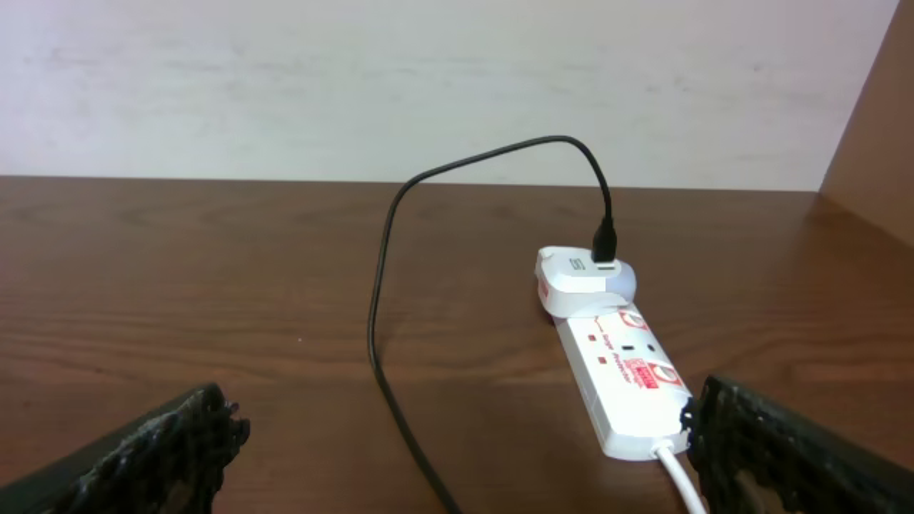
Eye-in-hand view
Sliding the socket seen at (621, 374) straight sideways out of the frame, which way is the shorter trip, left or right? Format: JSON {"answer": "right"}
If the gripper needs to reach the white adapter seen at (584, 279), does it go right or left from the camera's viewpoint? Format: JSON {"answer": "right"}
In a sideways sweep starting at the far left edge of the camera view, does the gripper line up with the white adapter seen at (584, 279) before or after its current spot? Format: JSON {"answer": "after"}
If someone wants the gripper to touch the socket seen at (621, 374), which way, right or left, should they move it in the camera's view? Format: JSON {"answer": "right"}
